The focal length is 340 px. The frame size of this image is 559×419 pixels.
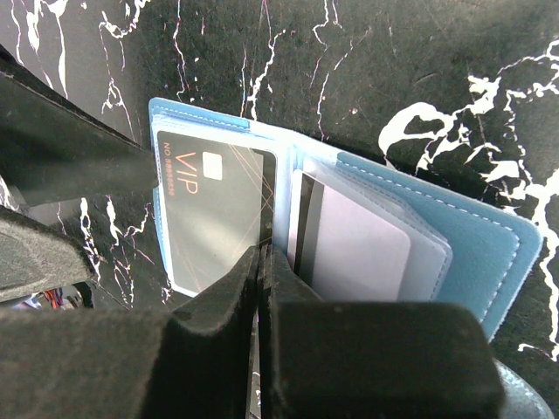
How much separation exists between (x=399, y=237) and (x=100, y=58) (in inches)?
6.60

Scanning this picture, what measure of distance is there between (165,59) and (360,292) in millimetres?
124

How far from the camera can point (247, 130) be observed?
13.3 centimetres

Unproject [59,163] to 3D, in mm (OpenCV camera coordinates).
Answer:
(-98, -22, 151)

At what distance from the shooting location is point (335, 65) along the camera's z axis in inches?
4.25

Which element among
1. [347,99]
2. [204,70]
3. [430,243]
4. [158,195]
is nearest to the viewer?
[430,243]

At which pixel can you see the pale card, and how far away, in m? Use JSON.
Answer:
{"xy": [358, 253], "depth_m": 0.103}

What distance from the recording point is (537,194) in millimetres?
92

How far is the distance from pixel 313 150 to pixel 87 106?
14.6 centimetres

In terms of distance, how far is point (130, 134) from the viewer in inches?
7.09

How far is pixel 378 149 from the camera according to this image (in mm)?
111

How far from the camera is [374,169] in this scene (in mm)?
106

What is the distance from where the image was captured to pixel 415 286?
92 mm

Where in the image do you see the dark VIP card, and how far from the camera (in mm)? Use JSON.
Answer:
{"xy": [215, 218], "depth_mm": 151}

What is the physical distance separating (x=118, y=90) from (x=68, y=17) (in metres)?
0.044

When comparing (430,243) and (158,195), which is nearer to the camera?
(430,243)

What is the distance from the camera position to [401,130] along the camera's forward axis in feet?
0.344

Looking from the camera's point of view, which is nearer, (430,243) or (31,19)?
(430,243)

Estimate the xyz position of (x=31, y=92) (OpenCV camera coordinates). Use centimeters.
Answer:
(-10.1, -4.9, 13.8)
